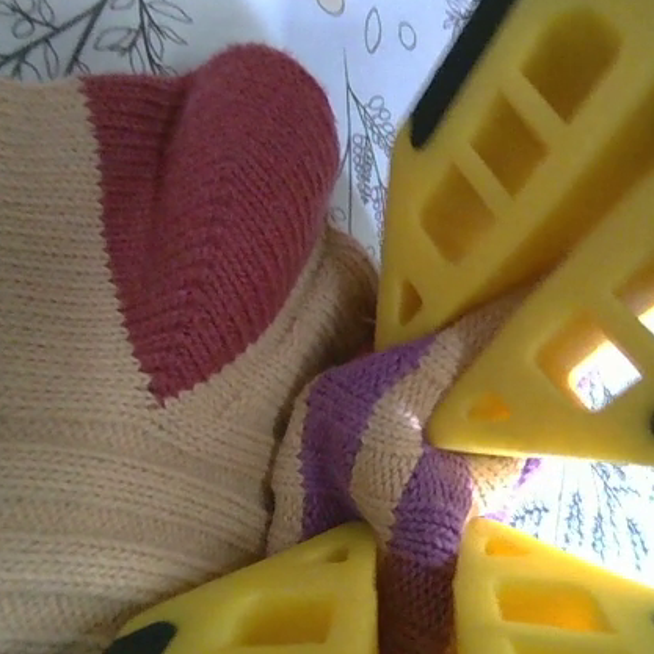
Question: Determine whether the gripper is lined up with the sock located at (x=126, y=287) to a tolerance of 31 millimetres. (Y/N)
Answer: N

